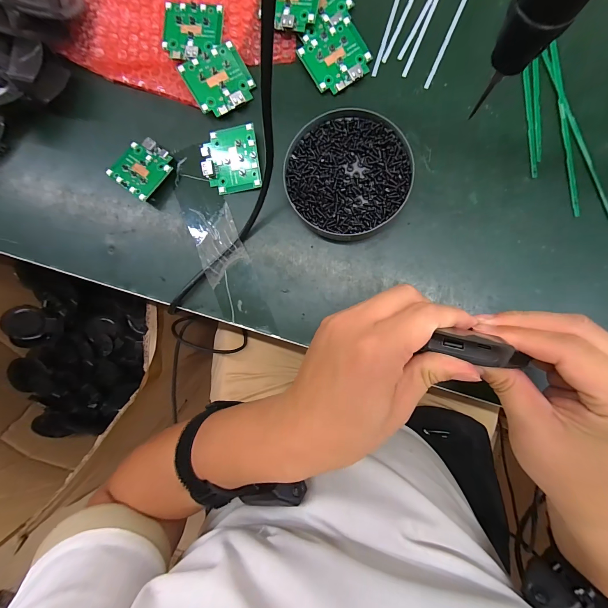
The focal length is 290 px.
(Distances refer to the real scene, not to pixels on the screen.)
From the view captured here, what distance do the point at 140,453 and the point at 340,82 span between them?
1.323 feet

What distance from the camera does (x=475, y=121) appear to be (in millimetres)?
258

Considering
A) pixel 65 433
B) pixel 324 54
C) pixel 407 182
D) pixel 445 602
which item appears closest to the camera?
pixel 445 602

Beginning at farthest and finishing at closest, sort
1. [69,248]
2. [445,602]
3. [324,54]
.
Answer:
[69,248] > [324,54] > [445,602]

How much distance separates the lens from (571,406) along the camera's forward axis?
0.16m

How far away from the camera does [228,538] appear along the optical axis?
22.3 cm

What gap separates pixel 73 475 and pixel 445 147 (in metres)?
0.60

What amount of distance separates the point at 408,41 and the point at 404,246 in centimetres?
20.1

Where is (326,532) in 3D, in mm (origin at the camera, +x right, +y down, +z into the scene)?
(20, 190, 247)

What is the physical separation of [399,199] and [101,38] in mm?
328

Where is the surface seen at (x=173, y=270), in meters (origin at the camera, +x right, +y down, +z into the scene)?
(-0.127, -0.034, 0.295)

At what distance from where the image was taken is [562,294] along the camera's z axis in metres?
0.24

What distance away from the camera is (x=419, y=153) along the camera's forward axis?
0.27 m

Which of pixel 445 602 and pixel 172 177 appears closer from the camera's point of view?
pixel 445 602

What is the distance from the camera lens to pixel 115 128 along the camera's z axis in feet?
1.00

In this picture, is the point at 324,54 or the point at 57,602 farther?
the point at 324,54

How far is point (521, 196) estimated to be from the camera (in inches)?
9.91

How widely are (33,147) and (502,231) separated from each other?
0.49m

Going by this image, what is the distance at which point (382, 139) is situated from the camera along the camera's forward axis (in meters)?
0.25

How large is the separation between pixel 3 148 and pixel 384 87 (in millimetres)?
397

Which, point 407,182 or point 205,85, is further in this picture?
point 205,85

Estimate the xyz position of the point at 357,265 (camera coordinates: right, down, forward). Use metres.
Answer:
(0.051, -0.037, 0.268)

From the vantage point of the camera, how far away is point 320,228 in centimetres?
25.7
